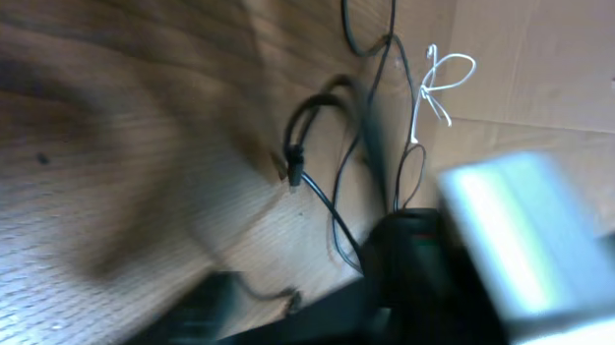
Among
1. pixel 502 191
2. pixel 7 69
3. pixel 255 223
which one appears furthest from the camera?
pixel 255 223

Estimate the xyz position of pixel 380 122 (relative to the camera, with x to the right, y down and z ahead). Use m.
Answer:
(0.095, -0.065, 0.414)

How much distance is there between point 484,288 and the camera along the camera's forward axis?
0.072 metres

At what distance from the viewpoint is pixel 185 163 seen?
0.491 feet

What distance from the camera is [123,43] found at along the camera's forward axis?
0.115 metres

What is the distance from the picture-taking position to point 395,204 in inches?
22.87

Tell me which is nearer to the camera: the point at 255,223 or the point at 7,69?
the point at 7,69

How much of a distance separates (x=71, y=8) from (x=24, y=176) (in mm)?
54

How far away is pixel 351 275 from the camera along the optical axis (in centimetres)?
42.5

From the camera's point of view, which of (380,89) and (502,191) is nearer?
(502,191)

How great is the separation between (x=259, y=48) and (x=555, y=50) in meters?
0.870

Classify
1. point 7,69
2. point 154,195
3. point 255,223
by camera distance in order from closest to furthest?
point 7,69, point 154,195, point 255,223

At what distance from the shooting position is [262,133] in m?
0.197

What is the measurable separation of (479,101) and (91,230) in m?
0.937

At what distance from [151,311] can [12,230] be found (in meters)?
0.071

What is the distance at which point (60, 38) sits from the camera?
9.8 cm

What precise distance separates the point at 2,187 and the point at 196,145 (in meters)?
0.072

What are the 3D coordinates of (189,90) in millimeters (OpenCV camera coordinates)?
(-53, -37, 144)

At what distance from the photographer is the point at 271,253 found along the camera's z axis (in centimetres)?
23.2

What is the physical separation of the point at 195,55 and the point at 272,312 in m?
0.195

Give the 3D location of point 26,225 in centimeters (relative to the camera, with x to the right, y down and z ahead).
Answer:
(-8.7, 1.6, 10.0)

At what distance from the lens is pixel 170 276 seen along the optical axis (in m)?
0.154

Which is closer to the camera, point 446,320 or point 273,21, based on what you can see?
point 446,320
